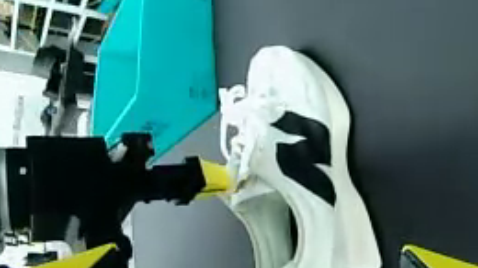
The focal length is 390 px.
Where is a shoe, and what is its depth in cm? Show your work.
Position in the image: (284, 123)
Opposite edges: (237, 185), (347, 162)
Size in pixels = √((347 − 237)² + (185 − 162)²) = 112 px
True size ≈ 10.9 cm
Distance from the camera = focal length × true size / size in pixels = 390 × 10.9 / 112 = 38.0 cm
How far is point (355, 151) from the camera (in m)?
0.381
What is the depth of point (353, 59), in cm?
40.0
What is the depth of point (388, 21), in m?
0.367
